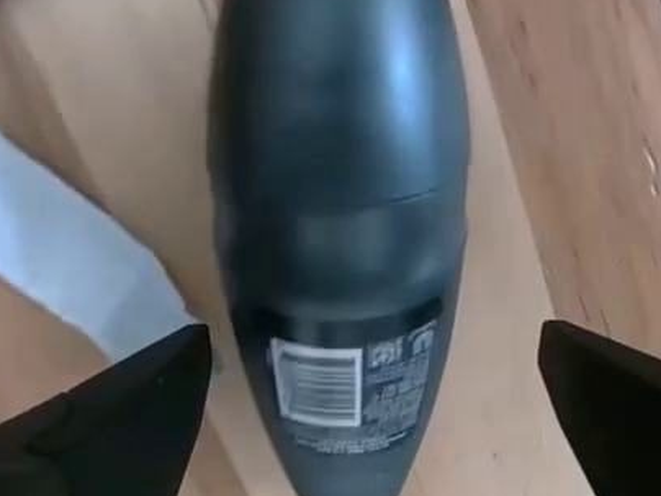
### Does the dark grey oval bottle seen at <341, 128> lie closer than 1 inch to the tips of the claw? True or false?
false

